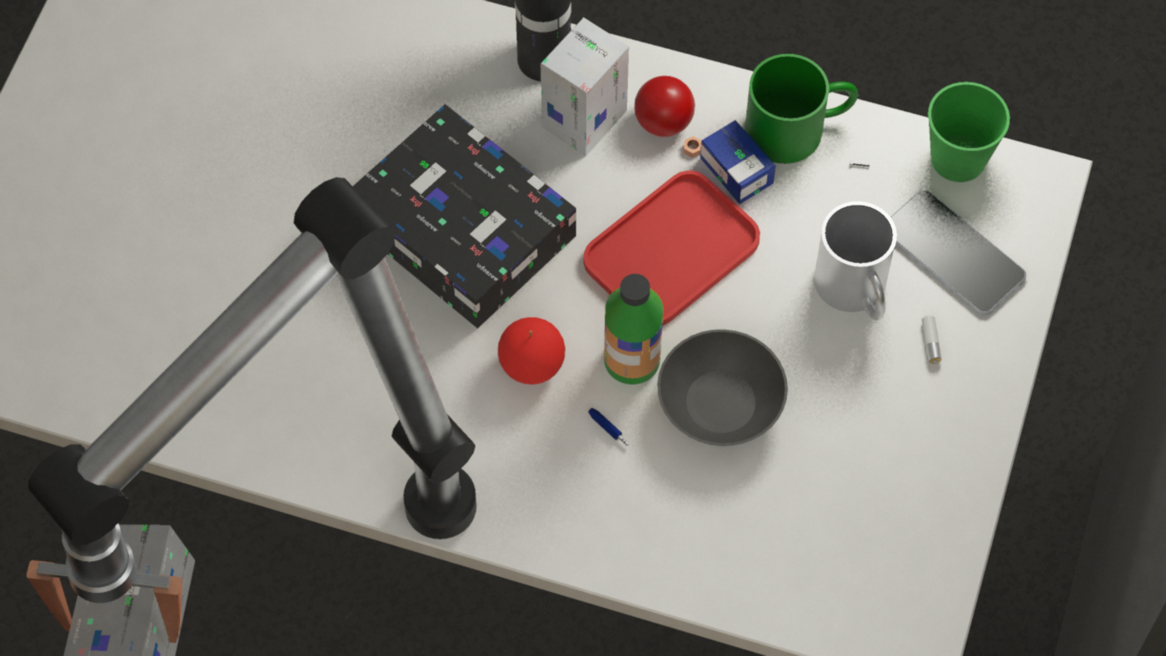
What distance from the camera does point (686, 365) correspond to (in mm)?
2679

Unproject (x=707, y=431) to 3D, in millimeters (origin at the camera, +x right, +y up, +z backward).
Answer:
(128, -107, -2655)

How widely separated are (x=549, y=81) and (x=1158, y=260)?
1.18 m

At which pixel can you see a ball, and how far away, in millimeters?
[665,106], 2775 millimeters

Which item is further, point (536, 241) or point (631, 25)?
point (631, 25)

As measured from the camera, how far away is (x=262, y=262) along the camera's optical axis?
2754 millimetres

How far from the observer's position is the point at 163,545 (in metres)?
2.32

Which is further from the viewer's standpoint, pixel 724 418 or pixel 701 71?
pixel 701 71

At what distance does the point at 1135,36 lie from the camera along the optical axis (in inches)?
146.97

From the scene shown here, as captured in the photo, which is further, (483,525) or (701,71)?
(701,71)

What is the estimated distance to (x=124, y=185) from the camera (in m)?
2.80

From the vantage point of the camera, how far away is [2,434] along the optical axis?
3430 mm

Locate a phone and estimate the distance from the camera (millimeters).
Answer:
[955, 253], 2752 millimeters

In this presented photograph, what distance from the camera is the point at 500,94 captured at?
2854 millimetres

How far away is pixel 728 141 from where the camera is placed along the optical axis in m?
2.78

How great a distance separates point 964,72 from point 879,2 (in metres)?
0.17

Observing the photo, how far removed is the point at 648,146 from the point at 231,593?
904 mm

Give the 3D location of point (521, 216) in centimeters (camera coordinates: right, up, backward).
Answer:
(-6.4, 11.7, -271.0)

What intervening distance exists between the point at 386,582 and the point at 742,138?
875 millimetres
